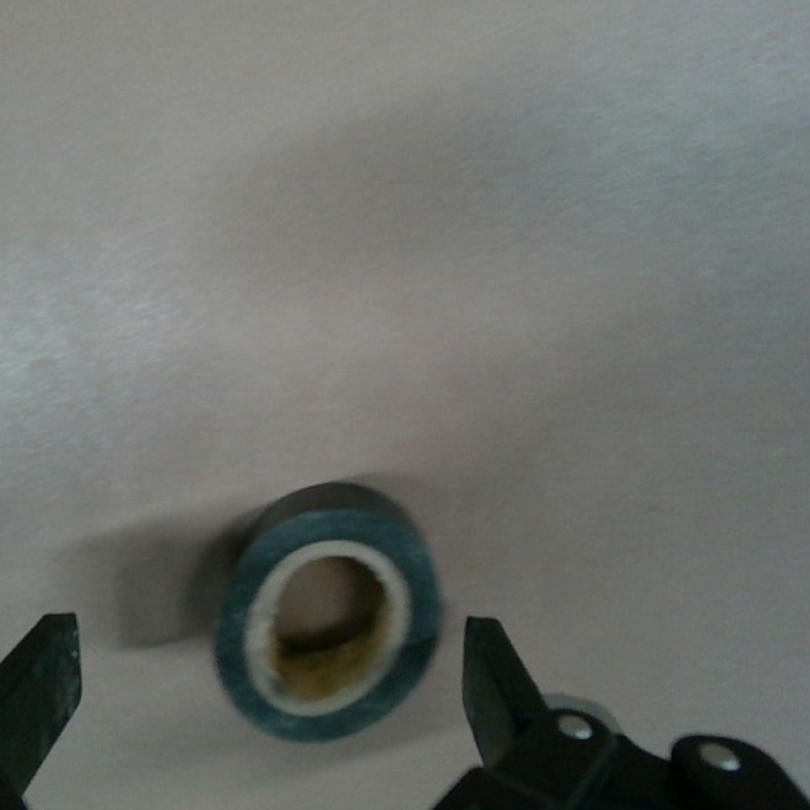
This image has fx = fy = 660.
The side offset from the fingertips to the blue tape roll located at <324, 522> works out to 13 mm right.
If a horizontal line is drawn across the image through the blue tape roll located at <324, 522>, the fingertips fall below it.
